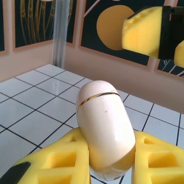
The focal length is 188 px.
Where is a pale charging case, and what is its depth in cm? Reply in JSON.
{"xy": [105, 135], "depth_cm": 7.3}
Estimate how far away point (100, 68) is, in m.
0.831
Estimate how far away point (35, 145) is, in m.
0.432
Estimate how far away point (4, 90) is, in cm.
61.0
